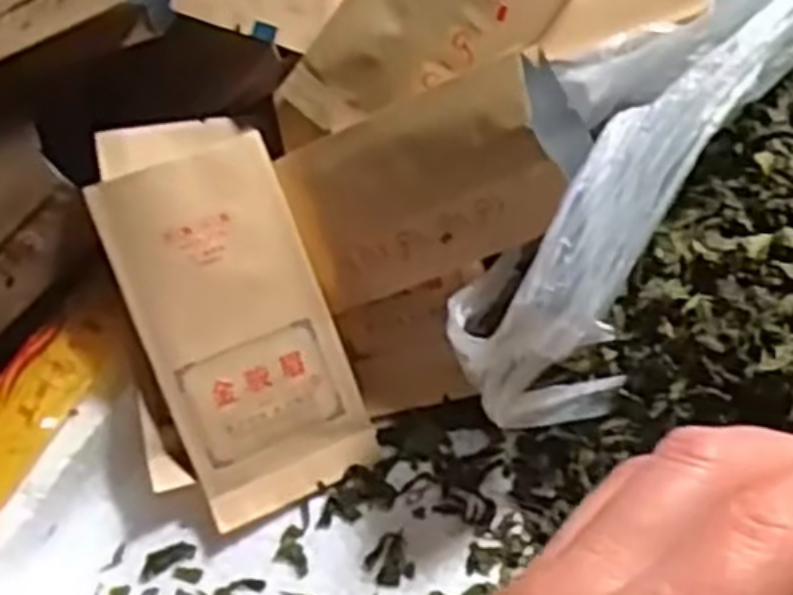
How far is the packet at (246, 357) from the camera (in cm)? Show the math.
Opposite edges: (158, 144), (297, 501)
Actual size ≈ 11.6 cm
Apparent size = √((297 − 158)² + (501 − 144)²) = 383 px
Focal length ≈ 1000 px
Distance from the camera = focal length × actual size / apparent size = 1000 × 11.6 / 383 = 30.3 cm
